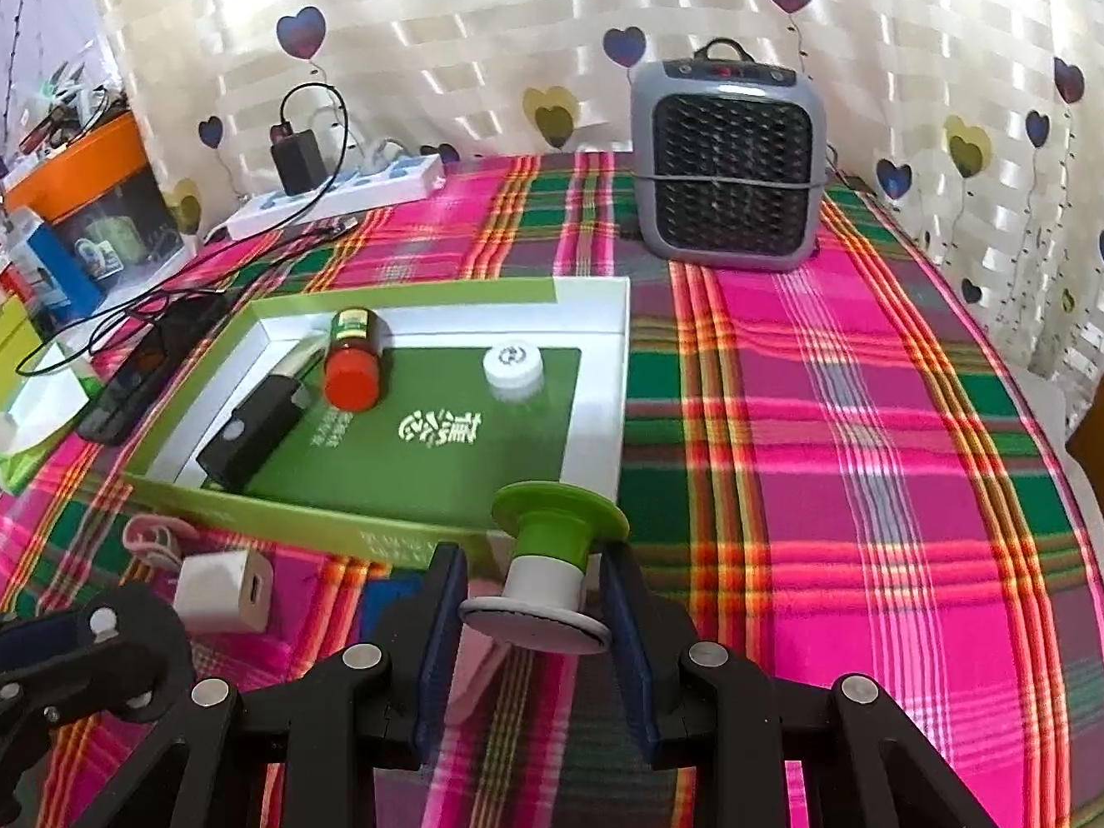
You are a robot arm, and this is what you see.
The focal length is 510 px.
With the white cap located at (515, 371) as reference, camera depth of the green-topped white spool located at (556, 522): closer.
With the green-topped white spool located at (556, 522) as the reference, the grey heater located at (728, 135) lies to the right in the picture.
If the white cap located at (515, 371) were picked up and set down at the grey heater located at (728, 135), it would have traveled across the image to the right.
the green-topped white spool located at (556, 522) is the destination; in depth from the camera, the grey heater located at (728, 135) goes closer
toward the green box located at (580, 311), the camera-relative depth direction for the green-topped white spool located at (556, 522): farther
In image terms, the vertical direction the green box located at (580, 311) must move to reach the green-topped white spool located at (556, 522) is down.
The vertical direction in the picture that takes the green box located at (580, 311) to the grey heater located at (728, 135) is up.
Looking at the image, the white cap located at (515, 371) is positioned relative to the green-topped white spool located at (556, 522) in this vertical direction: up.
